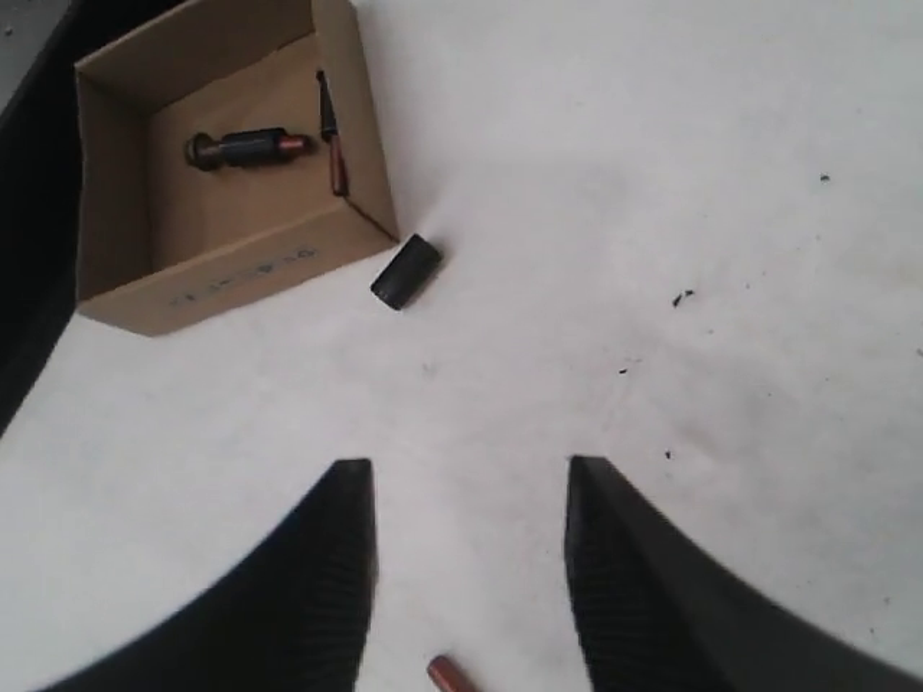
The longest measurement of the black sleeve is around 33 millimetres.
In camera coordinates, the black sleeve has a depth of 312 millimetres.
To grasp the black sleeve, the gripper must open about 18 millimetres.
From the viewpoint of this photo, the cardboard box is 328 millimetres away.
